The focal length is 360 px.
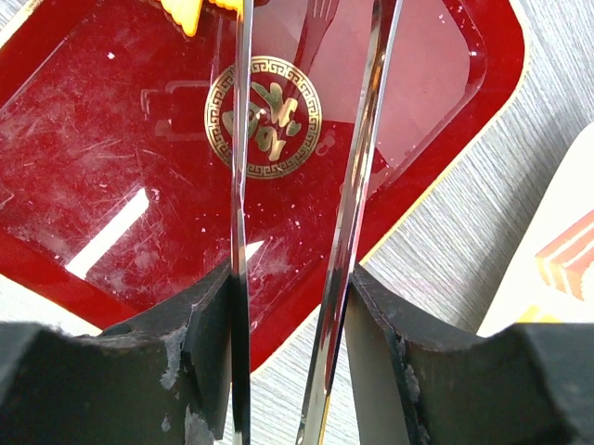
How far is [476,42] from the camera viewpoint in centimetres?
18.6

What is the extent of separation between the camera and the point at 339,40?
6.57 inches

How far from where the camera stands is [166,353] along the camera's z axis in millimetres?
63

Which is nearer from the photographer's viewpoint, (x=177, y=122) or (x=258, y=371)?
(x=177, y=122)

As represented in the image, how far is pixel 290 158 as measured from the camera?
6.95 inches

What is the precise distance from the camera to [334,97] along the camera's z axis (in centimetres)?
17.4

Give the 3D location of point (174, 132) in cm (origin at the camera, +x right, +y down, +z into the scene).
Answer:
(-5.4, -3.9, 15.7)

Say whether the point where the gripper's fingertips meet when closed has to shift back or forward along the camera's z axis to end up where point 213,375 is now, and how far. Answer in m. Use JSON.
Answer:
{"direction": "back", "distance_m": 0.051}

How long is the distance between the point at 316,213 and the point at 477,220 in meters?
0.11

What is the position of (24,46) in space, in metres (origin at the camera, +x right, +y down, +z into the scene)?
(-0.096, -0.062, 0.126)

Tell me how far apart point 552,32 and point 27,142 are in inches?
10.54

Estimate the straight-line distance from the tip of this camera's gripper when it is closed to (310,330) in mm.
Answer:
79

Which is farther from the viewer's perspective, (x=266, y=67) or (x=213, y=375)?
(x=266, y=67)

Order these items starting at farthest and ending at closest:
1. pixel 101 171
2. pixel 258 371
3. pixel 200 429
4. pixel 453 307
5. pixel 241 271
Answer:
pixel 453 307 > pixel 258 371 > pixel 101 171 > pixel 241 271 > pixel 200 429

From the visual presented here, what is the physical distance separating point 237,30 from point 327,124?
0.06 meters

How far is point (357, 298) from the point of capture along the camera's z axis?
10.4 centimetres

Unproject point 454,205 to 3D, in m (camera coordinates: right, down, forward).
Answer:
(0.094, -0.010, 0.218)

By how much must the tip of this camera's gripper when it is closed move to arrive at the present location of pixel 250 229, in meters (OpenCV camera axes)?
(-0.021, -0.014, 0.032)

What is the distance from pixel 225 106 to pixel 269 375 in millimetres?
153

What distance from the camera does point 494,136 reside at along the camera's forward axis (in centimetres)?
21.2

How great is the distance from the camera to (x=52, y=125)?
0.469ft

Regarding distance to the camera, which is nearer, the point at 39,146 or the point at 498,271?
the point at 39,146

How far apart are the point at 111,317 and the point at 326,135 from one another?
5.18 inches

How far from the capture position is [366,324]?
94 millimetres

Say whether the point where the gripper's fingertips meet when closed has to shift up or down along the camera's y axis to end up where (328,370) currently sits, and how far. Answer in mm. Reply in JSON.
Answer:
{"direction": "down", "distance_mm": 37}

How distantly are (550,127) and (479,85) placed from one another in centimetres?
6.6

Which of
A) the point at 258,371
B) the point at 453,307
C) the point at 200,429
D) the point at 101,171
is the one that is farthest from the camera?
the point at 453,307
